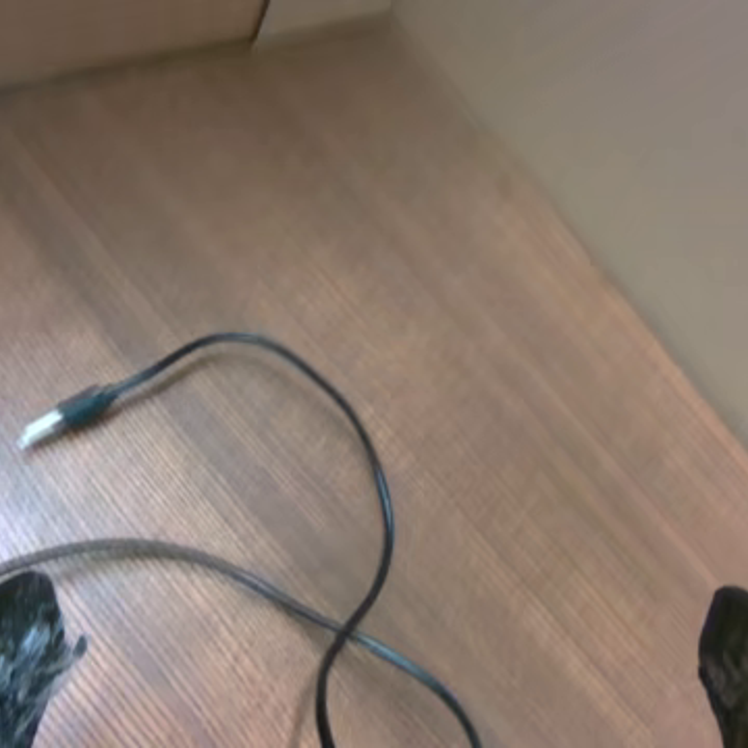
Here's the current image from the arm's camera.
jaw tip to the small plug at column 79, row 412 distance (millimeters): 193
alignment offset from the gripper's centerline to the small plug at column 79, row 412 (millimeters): 115 left, 50 down
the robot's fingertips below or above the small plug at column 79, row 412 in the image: below
